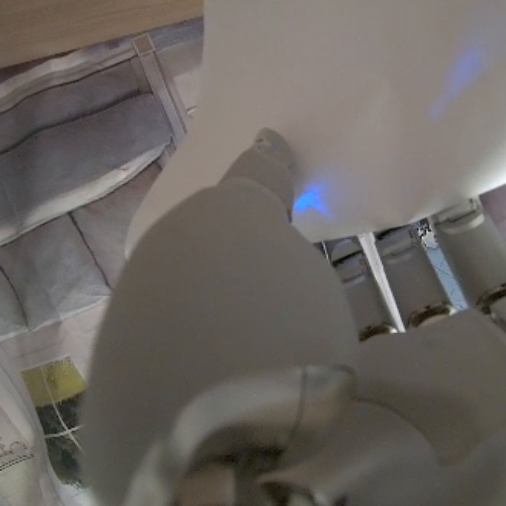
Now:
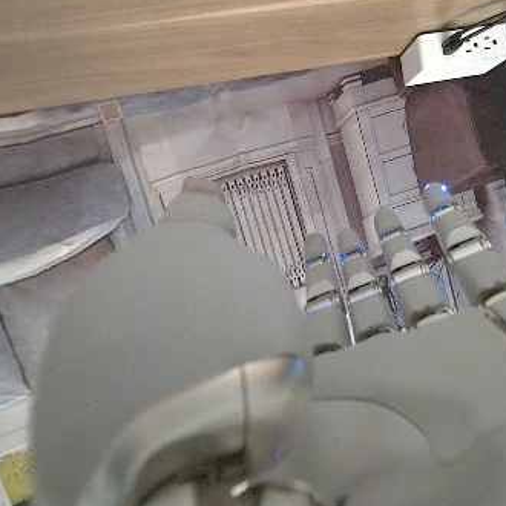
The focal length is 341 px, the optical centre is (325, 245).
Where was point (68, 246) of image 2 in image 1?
[125, 171]
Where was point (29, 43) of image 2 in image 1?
out of view
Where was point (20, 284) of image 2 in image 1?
[92, 206]
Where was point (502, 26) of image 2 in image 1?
out of view
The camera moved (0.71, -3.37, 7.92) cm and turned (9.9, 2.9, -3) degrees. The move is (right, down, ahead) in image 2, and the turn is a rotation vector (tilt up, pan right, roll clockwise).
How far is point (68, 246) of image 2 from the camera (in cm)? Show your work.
Same point in image 1: (125, 171)
Lens distortion: small, but non-square pixels can throw off triangulation
Depth ≈ 48.6 cm
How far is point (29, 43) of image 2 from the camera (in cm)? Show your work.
Same point in image 1: out of view, so can't triangulate
Depth ≈ 32.7 cm
